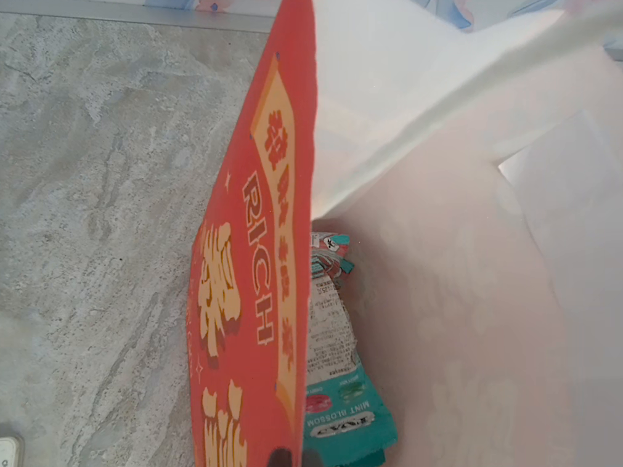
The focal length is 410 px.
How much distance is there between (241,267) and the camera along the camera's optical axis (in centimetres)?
12.7

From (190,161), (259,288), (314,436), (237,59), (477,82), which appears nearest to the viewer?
(259,288)

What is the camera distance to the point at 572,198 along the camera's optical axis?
18.6 centimetres

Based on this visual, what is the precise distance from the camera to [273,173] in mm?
102

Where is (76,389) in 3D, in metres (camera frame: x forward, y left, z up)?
(0.296, 0.171, -0.106)

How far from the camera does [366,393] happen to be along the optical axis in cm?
27.3

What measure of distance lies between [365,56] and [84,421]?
11.74 inches

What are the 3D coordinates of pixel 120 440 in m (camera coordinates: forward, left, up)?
(0.294, 0.138, -0.139)

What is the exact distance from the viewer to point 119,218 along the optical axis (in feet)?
1.131

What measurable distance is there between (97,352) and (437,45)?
30.0cm

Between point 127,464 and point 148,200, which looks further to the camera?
point 148,200

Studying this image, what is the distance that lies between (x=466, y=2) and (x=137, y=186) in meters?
0.461

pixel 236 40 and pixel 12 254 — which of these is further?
pixel 236 40

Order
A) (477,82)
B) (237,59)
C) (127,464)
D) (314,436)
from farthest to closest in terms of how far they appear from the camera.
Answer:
(237,59), (127,464), (314,436), (477,82)

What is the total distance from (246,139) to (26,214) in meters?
0.290

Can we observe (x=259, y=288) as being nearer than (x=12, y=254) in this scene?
Yes

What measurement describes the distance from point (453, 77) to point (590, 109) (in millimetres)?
63

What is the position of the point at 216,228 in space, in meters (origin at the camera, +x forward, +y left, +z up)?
(0.166, 0.039, 0.002)

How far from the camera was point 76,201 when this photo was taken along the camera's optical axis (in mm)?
339

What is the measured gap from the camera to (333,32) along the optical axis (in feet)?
0.400

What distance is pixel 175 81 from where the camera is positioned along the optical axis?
404 mm

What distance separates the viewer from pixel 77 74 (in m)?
0.376

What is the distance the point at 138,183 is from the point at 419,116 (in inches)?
10.81
